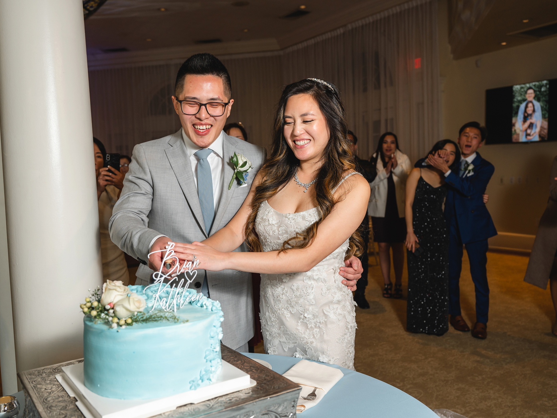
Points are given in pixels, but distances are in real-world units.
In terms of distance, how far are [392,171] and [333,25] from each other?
4311 millimetres

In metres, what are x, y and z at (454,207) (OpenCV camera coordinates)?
(1.53, -0.01, 4.04)

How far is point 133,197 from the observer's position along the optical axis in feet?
5.83

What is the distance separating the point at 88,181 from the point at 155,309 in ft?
2.35

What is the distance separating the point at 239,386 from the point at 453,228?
355 centimetres

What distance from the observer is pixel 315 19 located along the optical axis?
27.7ft

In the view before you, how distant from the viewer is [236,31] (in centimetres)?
894

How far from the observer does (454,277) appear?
4173 millimetres

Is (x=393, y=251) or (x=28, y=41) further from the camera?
(x=393, y=251)

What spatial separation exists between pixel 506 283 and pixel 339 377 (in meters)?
5.08

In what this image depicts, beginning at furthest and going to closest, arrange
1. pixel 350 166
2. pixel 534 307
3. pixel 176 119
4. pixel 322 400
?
pixel 176 119
pixel 534 307
pixel 350 166
pixel 322 400

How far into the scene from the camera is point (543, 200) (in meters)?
7.08

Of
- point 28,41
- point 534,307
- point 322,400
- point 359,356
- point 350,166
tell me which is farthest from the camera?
point 534,307

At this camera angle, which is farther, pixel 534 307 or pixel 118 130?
pixel 118 130

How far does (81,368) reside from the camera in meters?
1.09

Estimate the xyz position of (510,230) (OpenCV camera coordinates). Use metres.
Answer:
(3.74, 0.35, 7.54)

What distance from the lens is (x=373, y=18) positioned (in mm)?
7786

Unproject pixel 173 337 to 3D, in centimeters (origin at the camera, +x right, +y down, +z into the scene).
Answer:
(-21, 26, 95)

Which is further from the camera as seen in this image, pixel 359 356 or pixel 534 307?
pixel 534 307

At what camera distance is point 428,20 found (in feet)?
22.8

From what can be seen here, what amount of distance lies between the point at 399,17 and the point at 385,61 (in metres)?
0.71

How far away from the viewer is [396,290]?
521cm

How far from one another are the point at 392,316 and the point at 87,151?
3.70m
